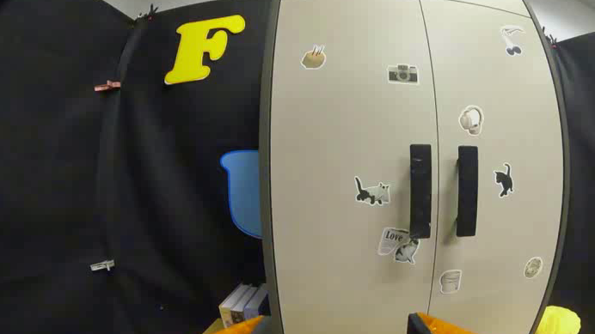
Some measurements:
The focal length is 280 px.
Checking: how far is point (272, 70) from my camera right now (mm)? 423
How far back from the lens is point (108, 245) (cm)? 78.6
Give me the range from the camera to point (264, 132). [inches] 16.5
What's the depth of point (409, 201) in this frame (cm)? 37.5
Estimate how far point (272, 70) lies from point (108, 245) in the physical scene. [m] 0.883
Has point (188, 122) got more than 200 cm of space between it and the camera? nope
